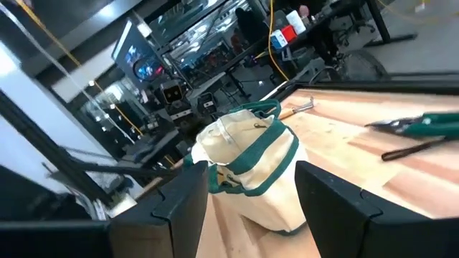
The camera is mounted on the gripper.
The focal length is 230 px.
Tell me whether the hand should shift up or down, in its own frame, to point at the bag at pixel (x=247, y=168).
Shift down.
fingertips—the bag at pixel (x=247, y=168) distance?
The gap is 15.7 cm.
